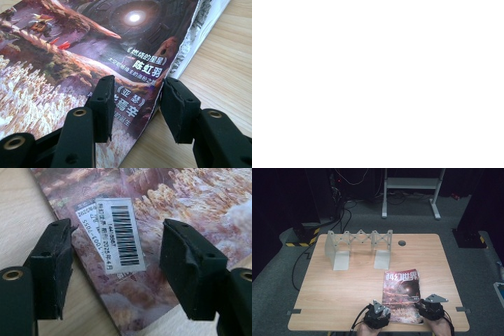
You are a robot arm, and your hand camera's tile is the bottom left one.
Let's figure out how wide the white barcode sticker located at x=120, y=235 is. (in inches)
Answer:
0.6 inches
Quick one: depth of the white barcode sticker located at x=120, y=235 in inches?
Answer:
It's 3.9 inches away.
